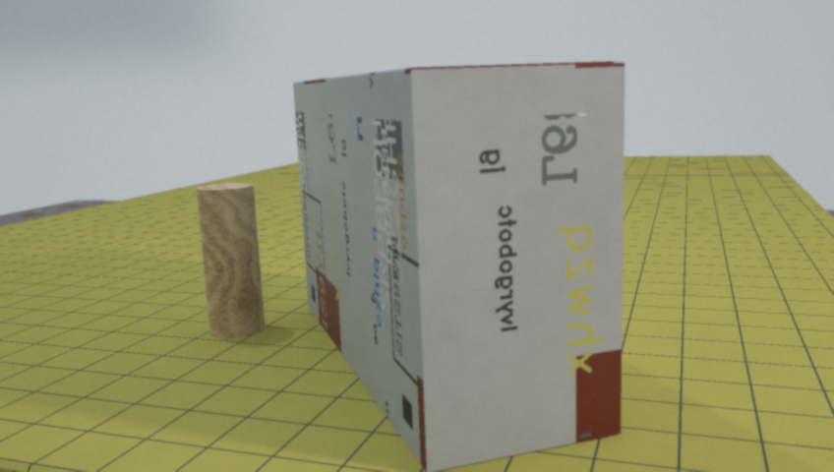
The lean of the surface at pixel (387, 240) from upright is 0 deg.
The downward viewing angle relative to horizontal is 11 deg.
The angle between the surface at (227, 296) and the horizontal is 90 deg.
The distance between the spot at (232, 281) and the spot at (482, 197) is 21.7 cm.
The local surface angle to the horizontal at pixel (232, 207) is 90 deg.
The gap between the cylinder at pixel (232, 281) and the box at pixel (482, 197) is 3.1 cm.
